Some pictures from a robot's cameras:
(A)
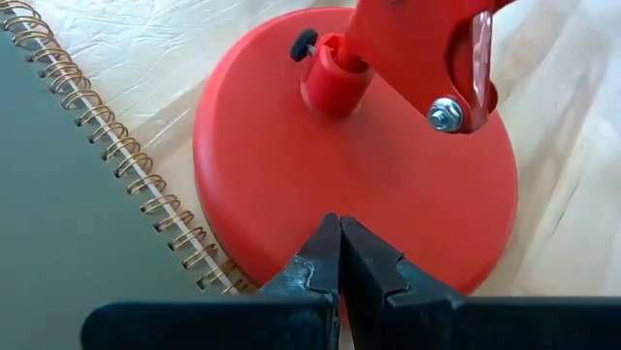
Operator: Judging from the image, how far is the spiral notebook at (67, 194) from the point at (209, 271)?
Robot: 6.2 cm
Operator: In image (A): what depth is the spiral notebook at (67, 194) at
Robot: 11.9 cm
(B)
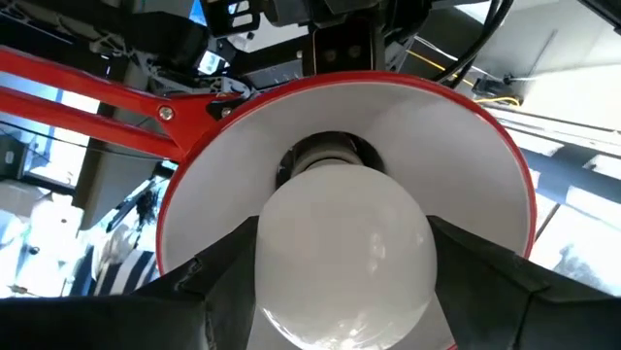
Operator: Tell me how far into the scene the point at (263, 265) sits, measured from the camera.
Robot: 9.0 cm
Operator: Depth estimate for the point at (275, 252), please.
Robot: 8.9 cm
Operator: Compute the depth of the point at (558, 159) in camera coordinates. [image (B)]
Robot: 114.3 cm
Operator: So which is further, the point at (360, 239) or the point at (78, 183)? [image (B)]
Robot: The point at (78, 183)
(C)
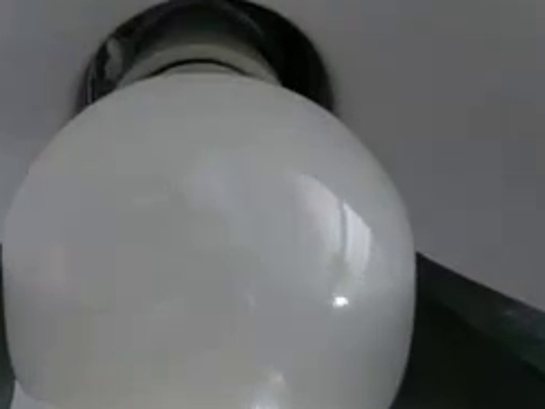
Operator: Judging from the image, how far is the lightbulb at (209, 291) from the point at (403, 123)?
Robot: 8.8 cm
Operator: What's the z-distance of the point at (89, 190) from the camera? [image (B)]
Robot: 77.4 cm
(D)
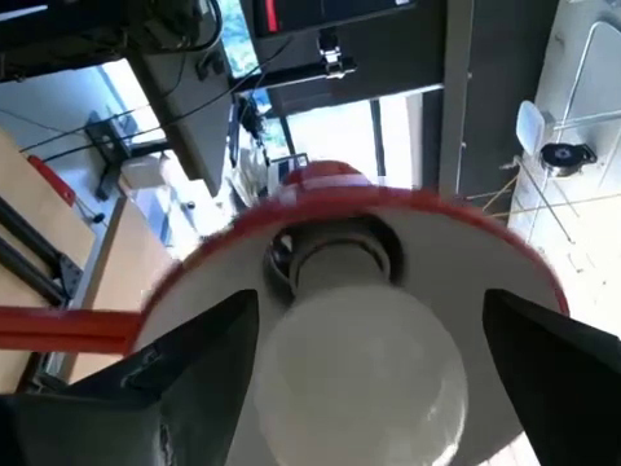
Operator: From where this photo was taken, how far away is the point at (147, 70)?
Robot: 78.4 cm
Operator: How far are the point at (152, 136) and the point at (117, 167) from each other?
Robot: 35.7 cm
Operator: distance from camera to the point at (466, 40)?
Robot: 312.7 cm
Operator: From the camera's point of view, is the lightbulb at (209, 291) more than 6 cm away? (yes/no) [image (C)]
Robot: Yes
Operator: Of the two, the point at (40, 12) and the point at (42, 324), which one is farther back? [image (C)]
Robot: The point at (40, 12)
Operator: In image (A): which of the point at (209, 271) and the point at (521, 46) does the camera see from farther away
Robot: The point at (521, 46)
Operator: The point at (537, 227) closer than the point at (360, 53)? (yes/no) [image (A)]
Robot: No
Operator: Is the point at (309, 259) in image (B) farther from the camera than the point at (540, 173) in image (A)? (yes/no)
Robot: No
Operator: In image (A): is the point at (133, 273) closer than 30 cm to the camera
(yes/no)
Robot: Yes
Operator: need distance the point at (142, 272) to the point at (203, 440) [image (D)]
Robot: 105.1 cm
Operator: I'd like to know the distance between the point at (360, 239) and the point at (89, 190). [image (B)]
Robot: 89.8 cm
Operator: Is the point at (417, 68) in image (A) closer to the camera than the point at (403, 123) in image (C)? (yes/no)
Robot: Yes
